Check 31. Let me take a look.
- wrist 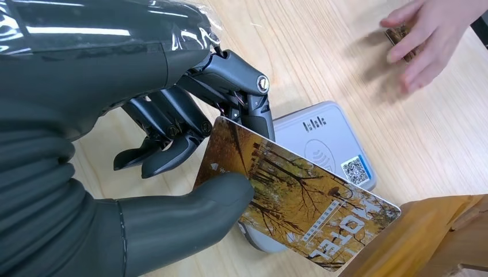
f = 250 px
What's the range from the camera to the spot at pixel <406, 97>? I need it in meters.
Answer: 0.283
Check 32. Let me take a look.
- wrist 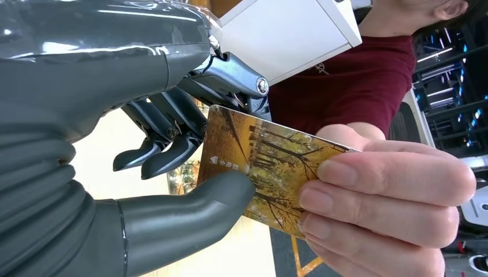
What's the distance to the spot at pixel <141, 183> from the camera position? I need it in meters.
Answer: 0.289
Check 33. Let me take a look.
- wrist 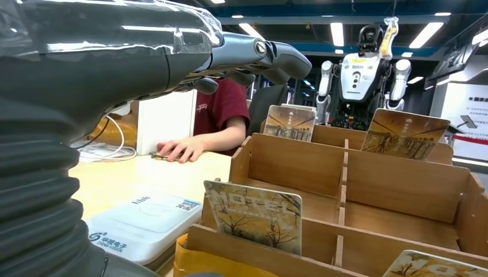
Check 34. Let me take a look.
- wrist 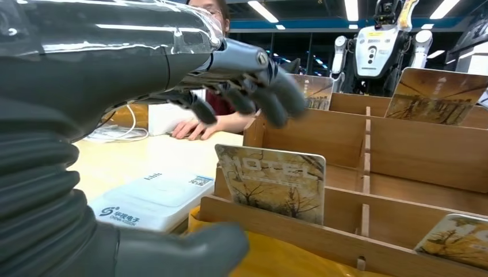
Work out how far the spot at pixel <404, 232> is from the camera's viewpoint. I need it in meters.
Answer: 0.125
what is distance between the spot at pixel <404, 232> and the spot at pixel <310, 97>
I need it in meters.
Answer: 0.144
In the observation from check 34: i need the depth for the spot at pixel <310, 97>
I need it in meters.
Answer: 0.238
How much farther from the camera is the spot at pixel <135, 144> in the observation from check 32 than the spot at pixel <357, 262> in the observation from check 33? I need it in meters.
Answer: 0.155
